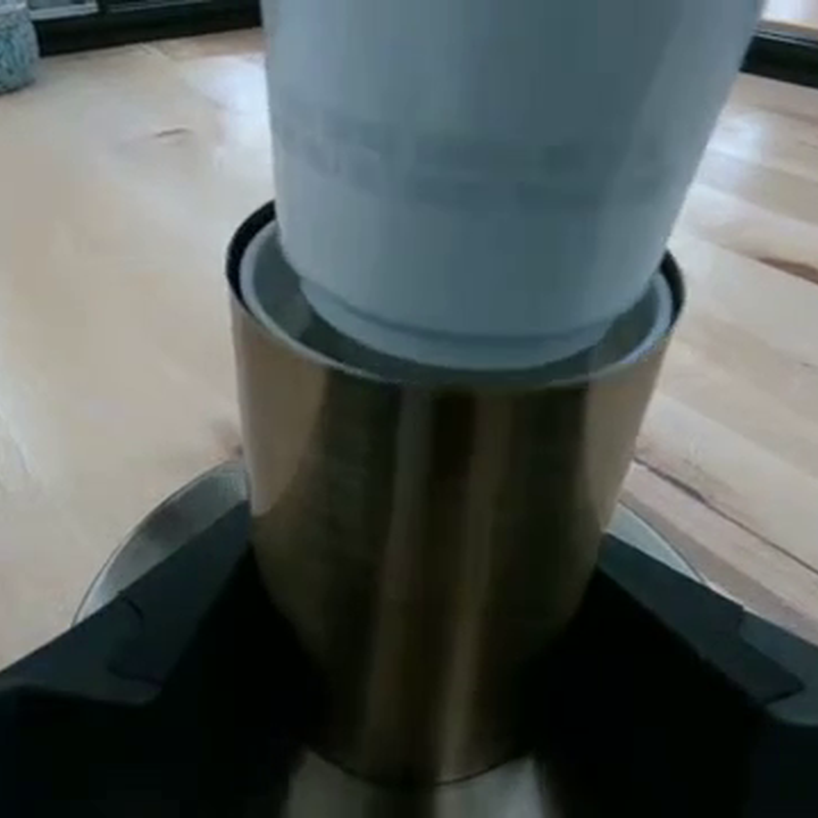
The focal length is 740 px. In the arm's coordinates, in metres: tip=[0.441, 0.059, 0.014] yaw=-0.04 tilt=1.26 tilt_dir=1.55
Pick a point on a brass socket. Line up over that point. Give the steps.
Brass socket: pixel (448, 523)
Spot straight below the gripper: (417, 643)
Error right in the image ≈ 0.000 m
Error up in the image ≈ -0.030 m, after correcting for the viewing angle (in raw pixels, the point is above the landing spot)
Image right, in the arm's axes = (cos(yaw), sin(yaw)) = (cos(-0.04), sin(-0.04)) = (0.999, -0.040)
Image up, in the arm's axes = (-sin(yaw), cos(yaw)) = (0.040, 0.999)
Move = error right × image right + error up × image up = 0.000 × (0.999, -0.040) + (-0.030) × (0.040, 0.999) = (-0.001, -0.030) m
New position = tip + move = (0.441, 0.059) + (-0.001, -0.030) = (0.440, 0.029) m
Distance to move = √((-0.001)² + (-0.030)²) = 0.030 m
Already lined up (within 0.02 m)? 0.030 ≥ 0.02, so no
